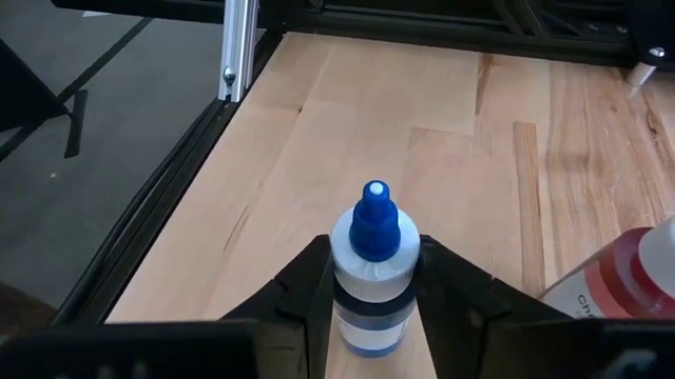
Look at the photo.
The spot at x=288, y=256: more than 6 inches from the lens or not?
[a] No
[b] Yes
[b] Yes
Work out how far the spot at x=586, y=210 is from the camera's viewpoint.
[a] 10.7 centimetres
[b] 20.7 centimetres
[b] 20.7 centimetres
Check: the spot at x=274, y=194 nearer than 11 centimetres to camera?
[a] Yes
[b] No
[b] No
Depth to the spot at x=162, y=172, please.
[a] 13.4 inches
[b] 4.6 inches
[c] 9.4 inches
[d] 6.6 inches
[c] 9.4 inches
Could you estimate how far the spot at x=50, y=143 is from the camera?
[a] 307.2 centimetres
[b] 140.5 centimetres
[b] 140.5 centimetres
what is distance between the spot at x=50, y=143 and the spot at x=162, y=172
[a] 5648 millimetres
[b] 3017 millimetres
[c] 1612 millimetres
[c] 1612 millimetres
